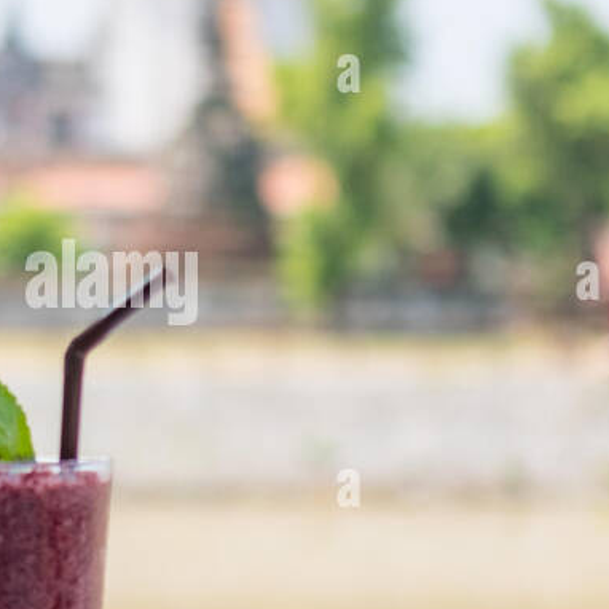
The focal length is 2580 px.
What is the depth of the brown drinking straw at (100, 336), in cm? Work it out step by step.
Opposite edges: (151, 273), (60, 464)
Actual size: about 8.3 cm
Apparent size = sqrt((151 - 60)^2 + (464 - 273)^2) = 212 px
Distance from the camera = focal length * actual size / apparent size = 2580 * 8.3 / 212 = 101.0 cm
